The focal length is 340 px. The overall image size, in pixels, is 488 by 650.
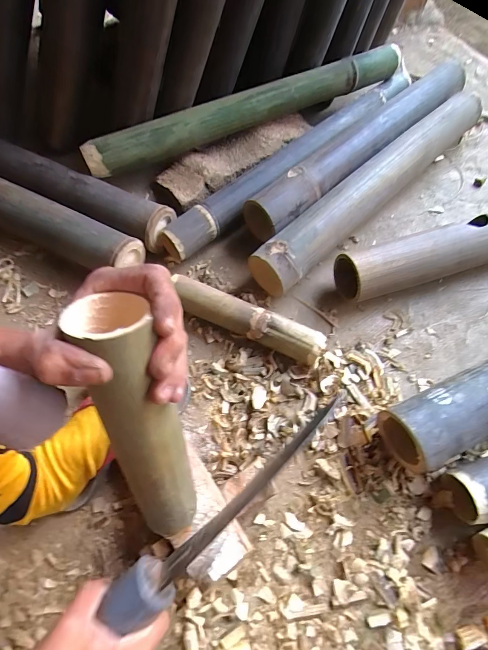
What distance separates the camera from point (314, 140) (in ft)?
1.955

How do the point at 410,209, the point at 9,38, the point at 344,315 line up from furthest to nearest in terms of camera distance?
1. the point at 9,38
2. the point at 410,209
3. the point at 344,315

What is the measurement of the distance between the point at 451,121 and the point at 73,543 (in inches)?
33.78

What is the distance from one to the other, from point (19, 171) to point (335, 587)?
30.66 inches

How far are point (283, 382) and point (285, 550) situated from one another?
0.669ft

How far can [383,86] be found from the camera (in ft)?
2.058

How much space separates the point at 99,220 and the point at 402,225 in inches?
20.39

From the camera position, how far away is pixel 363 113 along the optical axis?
601mm

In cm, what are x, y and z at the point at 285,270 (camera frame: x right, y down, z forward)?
(6.0, -7.8, 48.5)

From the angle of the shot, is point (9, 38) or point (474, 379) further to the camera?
point (9, 38)

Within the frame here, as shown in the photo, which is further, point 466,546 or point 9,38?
point 9,38

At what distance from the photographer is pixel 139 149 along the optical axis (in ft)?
1.940

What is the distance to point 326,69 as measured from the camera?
58.1 cm

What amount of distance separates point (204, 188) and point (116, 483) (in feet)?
1.631

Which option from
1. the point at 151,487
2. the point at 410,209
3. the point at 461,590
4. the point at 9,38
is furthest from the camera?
the point at 9,38

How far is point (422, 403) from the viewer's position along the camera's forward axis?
394 mm

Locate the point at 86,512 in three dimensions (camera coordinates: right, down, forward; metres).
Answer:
(-0.196, 0.234, 0.420)

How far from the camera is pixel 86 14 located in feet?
2.523

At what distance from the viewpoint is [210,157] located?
0.643 metres

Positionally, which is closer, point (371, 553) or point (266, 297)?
point (371, 553)

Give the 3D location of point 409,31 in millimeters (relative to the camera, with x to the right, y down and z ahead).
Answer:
(368, -652, 747)

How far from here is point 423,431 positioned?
0.370 m

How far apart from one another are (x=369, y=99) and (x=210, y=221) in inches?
14.95
